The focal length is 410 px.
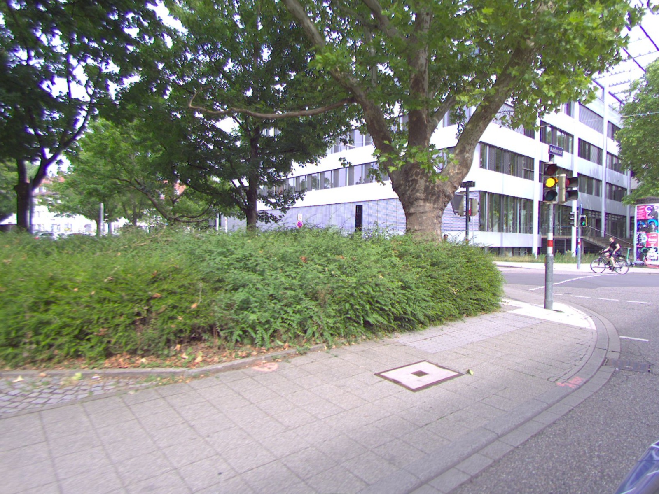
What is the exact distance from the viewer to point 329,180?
49.0 metres

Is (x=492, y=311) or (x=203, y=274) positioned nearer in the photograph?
(x=203, y=274)

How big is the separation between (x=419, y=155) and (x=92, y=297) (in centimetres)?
545

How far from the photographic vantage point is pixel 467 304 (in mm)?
7505

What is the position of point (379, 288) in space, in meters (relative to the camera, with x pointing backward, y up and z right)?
(-5.87, -0.57, 0.72)

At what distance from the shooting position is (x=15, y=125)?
12187 millimetres

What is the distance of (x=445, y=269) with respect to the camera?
7053 millimetres

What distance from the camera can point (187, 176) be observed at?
18.2 m

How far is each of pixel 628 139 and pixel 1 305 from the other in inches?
1521

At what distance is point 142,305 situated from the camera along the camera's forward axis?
183 inches

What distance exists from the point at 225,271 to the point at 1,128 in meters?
8.04

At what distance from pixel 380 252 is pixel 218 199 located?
14.7m

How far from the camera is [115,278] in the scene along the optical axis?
15.9ft

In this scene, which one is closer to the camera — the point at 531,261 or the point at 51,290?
the point at 51,290

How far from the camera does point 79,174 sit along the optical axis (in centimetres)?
2407

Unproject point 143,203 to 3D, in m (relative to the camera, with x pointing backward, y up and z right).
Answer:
(-33.11, 3.39, -14.99)

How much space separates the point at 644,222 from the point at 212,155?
2531cm

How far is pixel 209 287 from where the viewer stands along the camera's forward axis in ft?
17.8

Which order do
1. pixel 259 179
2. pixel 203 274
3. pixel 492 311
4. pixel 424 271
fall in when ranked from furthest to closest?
pixel 259 179 → pixel 492 311 → pixel 424 271 → pixel 203 274

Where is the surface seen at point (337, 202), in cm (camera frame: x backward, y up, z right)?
(-4511, 474, 91)

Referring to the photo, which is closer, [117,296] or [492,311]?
[117,296]

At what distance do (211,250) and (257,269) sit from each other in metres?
0.88

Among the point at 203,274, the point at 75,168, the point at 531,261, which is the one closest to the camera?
the point at 203,274
